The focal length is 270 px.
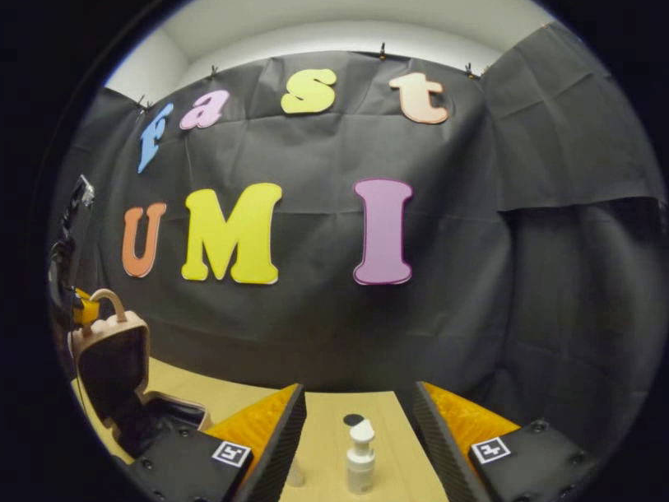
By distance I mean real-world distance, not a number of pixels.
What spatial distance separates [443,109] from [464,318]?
2.728ft

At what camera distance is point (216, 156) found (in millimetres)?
807

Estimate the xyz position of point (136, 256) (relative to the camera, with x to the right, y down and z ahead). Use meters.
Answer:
(-0.746, -0.015, 0.817)

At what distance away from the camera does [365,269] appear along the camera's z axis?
0.758 meters

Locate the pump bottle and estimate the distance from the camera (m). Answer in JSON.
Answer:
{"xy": [360, 457], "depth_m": 0.293}

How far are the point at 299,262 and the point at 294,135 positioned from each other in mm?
474

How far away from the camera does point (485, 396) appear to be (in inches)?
29.83

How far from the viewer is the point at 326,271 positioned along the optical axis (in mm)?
762

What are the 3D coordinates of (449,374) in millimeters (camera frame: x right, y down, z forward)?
(377, 450, 741)

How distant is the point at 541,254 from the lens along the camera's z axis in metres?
0.682

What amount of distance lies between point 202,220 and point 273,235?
9.82 inches

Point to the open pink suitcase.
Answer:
(113, 360)

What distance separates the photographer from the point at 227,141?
0.817 metres

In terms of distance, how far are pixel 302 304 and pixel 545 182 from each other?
864mm

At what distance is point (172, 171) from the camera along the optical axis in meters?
0.829

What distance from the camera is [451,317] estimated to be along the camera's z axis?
756 millimetres
